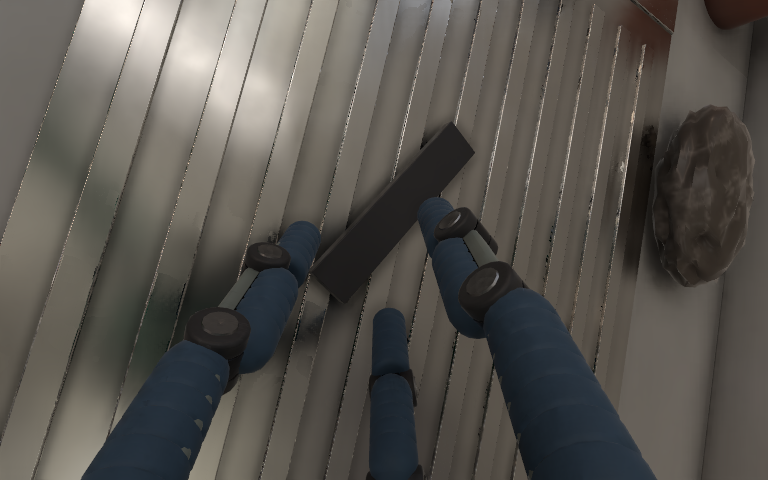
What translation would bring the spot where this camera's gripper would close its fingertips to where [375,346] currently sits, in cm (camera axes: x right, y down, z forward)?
(0.0, 3.2, 0.1)

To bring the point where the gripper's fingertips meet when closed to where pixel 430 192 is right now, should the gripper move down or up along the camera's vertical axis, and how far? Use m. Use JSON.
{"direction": "up", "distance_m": 0.041}

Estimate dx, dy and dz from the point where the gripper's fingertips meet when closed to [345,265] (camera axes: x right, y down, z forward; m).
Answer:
(-0.016, -0.001, 0.035)

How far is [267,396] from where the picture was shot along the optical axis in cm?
19.4

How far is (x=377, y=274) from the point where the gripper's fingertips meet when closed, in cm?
5.2

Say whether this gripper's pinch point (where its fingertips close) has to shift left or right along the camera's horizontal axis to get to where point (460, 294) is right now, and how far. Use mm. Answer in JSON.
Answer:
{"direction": "right", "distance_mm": 22}

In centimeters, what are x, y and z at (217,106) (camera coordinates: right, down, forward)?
(-7.8, -6.3, 18.3)

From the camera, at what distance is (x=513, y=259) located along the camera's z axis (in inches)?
10.41

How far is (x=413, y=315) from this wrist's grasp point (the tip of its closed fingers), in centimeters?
7.4

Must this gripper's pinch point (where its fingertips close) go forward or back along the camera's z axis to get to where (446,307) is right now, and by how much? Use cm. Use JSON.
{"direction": "back", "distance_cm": 6.6}

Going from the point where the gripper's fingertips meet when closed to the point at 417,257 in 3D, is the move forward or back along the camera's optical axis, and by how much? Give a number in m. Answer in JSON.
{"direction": "forward", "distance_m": 0.067}

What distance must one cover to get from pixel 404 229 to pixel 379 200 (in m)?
0.022

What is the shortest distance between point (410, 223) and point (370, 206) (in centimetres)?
2.5

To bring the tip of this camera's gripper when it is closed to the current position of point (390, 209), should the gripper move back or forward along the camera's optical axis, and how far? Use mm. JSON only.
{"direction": "forward", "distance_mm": 47}

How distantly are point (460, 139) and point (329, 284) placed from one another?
0.386ft

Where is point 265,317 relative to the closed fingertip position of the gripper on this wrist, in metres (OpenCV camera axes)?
(-0.028, 0.007, -0.061)

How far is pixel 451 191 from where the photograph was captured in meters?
0.241

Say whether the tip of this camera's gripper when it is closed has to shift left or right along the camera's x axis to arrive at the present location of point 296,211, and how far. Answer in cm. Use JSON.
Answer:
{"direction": "left", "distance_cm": 4.2}

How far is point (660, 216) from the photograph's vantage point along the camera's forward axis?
321mm

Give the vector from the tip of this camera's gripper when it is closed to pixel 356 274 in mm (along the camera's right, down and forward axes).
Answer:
(-11, 4, 38)
